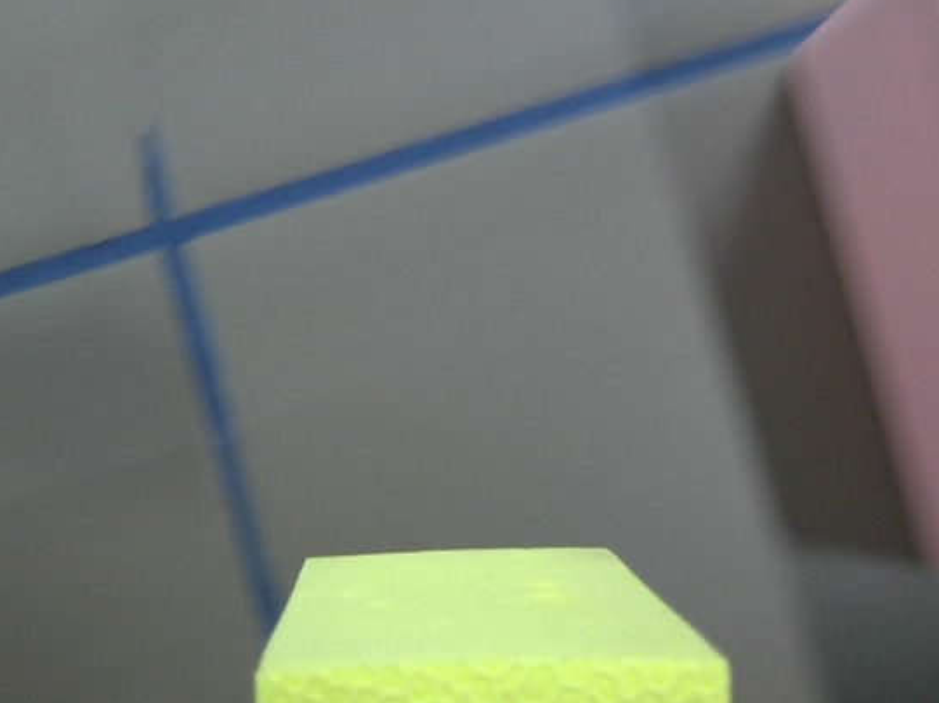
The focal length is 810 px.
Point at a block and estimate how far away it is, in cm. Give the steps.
Location: (519, 641)
Edge pixels: (269, 642), (707, 642)
Span in the image = 707 − 269 = 438 px
Physical span ≈ 5.3 cm
Distance = focal length × physical span / span in the image = 810 × 5.3 / 438 = 9.8 cm
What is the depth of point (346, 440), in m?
0.308
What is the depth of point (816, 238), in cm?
31.7
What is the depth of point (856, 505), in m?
0.316
